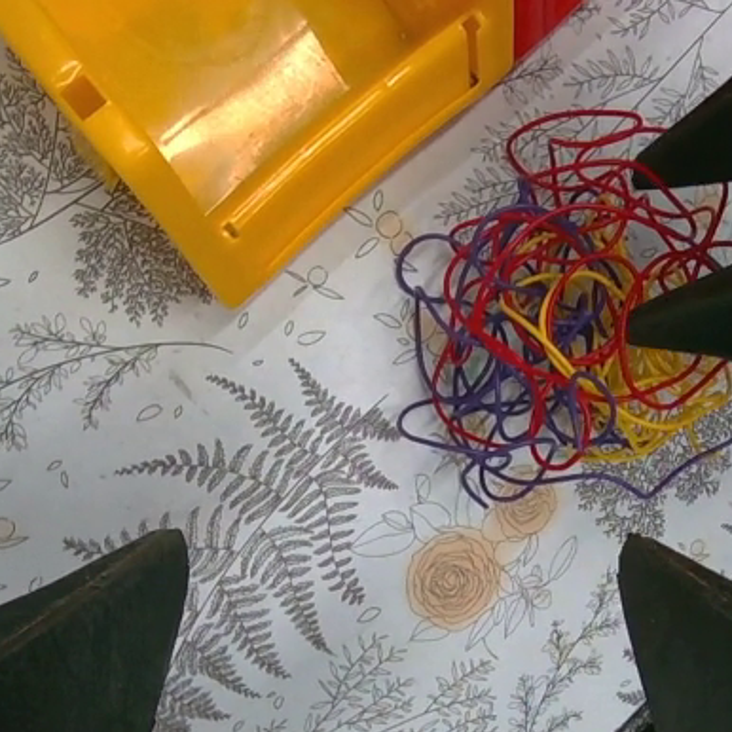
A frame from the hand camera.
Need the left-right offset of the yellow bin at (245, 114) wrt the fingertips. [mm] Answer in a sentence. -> To be in line with the yellow bin at (245, 114), the fingertips should slide 52 millimetres left.
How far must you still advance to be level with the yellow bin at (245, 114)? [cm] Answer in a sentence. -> The approach depth from the fingertips to the yellow bin at (245, 114) is about 15.4 centimetres.
